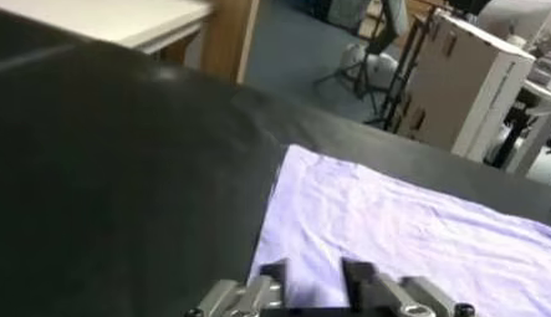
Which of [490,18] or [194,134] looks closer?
[194,134]

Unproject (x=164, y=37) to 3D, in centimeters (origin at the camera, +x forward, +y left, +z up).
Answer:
(79.2, 20.8, 22.7)

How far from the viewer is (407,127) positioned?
1.753 metres

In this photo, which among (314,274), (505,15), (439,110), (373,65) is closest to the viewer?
(314,274)

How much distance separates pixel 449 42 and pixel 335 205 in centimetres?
135.6

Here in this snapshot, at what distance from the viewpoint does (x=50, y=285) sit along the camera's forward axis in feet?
0.744

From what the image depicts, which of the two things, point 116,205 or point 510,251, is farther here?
point 510,251

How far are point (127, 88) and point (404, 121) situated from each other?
1.546 metres

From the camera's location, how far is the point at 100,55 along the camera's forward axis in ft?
1.720

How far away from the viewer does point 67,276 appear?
0.234 m

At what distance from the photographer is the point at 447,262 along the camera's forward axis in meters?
0.332

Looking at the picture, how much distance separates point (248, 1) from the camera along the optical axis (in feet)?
3.221

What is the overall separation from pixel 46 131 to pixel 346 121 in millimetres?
349

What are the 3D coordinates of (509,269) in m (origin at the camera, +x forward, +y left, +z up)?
(0.345, -0.208, -0.098)

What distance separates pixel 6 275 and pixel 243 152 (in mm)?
226

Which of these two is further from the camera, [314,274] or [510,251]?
[510,251]

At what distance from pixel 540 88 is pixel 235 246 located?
128.9 centimetres

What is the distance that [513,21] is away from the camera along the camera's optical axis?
2.269 metres

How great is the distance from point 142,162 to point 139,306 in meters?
0.149

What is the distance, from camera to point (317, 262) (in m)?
0.292

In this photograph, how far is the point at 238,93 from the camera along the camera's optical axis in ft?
1.742

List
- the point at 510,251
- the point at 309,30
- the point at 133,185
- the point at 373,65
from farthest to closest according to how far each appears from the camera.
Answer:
the point at 309,30
the point at 373,65
the point at 510,251
the point at 133,185

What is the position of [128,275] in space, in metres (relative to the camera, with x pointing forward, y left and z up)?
(0.246, 0.087, -0.070)
